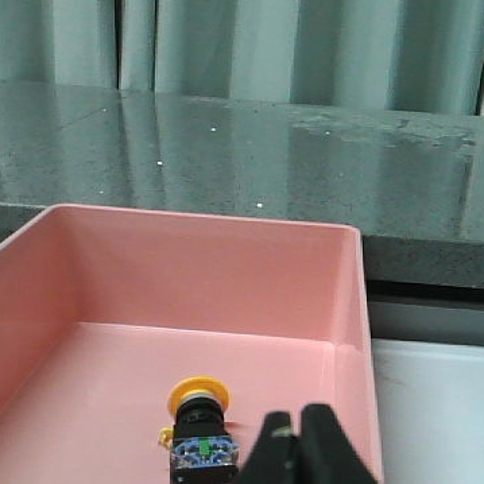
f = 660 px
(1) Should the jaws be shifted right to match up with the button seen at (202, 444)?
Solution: no
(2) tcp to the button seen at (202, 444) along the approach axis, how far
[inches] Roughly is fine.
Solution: 9
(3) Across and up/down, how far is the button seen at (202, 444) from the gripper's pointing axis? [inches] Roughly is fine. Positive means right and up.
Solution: (-2, -6)
